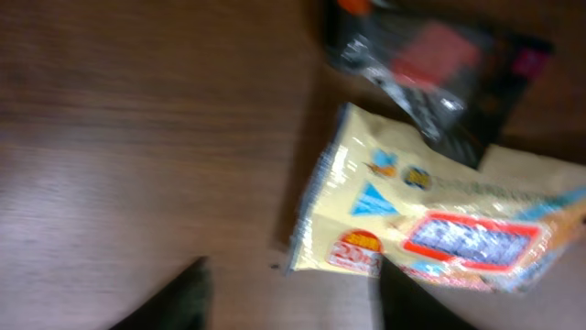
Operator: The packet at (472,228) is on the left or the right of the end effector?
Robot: right
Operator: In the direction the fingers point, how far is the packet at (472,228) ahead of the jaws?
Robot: about 8.4cm
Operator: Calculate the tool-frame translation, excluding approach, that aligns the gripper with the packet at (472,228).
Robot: right: 11.7cm, down: 4.9cm
